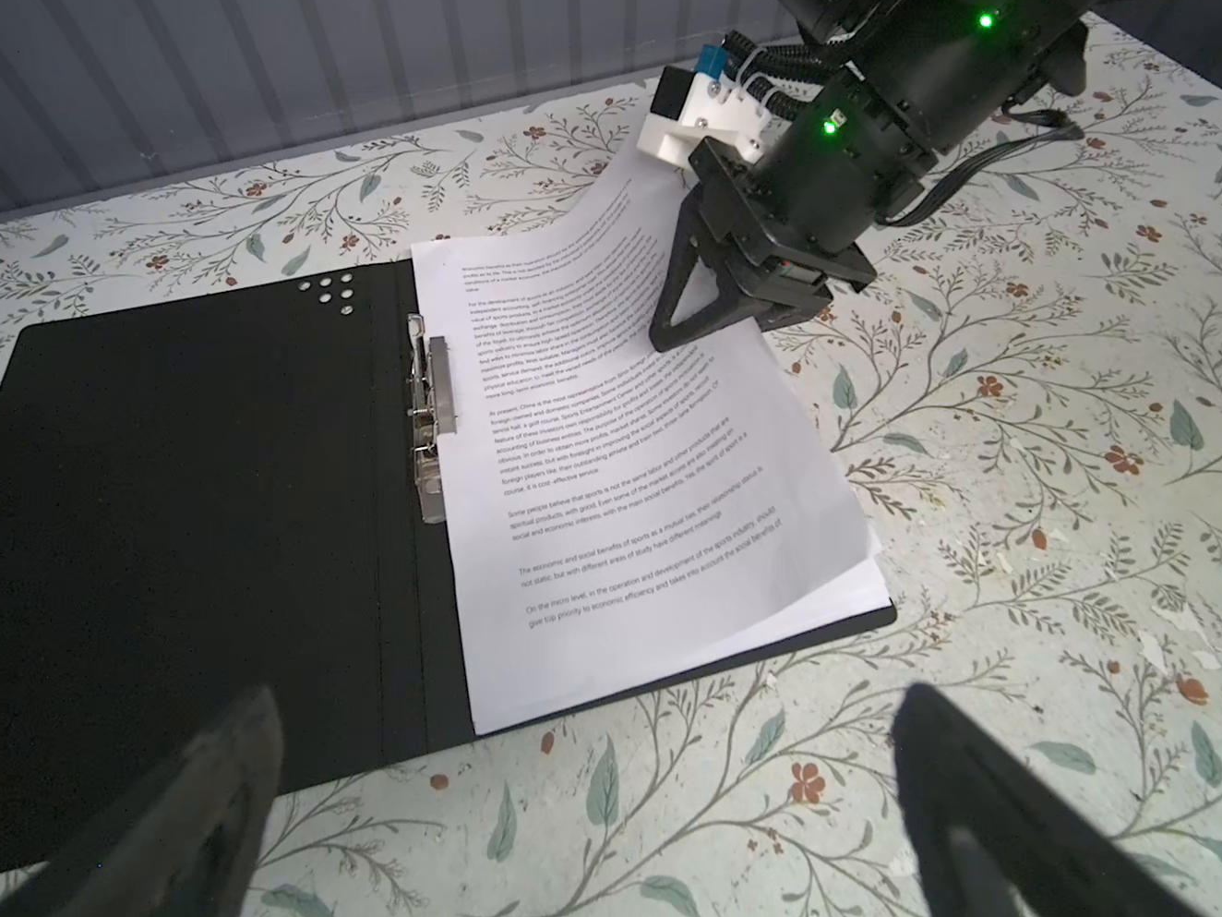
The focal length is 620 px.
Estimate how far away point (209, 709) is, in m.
0.29
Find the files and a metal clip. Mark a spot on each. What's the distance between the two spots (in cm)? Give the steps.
Files: pixel (637, 502), depth ≈ 34.4 cm
Metal clip: pixel (432, 405), depth ≈ 37.7 cm
Offset across the image ≈ 13.0 cm
Depth offset = 37.7 - 34.4 = 3.3 cm
Distance = √(offset across the image² + depth offset²) = √(13.0² + 3.3²) = 13.4 cm
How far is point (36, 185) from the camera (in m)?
0.54
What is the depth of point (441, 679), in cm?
29.6
